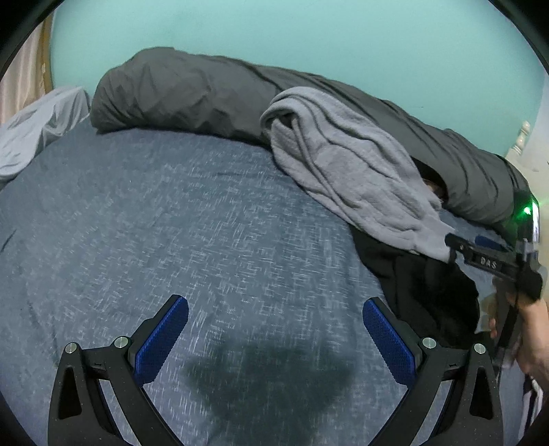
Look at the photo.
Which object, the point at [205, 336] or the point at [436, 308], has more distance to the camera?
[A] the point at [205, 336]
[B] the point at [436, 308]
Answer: B
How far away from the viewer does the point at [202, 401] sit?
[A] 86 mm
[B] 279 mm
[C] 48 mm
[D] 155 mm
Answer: D
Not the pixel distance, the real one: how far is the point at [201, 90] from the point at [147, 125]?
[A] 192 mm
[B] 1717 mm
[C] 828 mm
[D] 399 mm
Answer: A
